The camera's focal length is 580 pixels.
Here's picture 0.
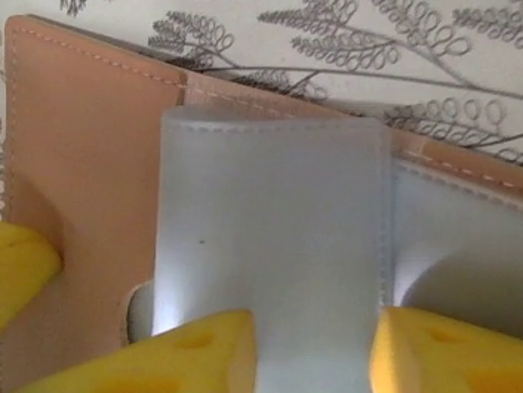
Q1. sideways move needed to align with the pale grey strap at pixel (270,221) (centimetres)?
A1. 0.9 centimeters left

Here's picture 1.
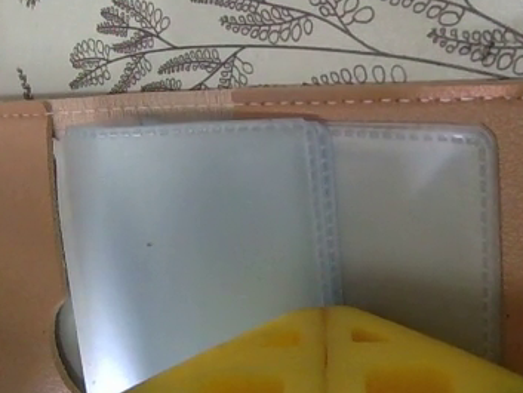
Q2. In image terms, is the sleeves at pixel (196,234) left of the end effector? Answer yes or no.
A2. Yes

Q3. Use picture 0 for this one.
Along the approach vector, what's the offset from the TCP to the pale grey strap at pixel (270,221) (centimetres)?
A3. 0.8 centimeters

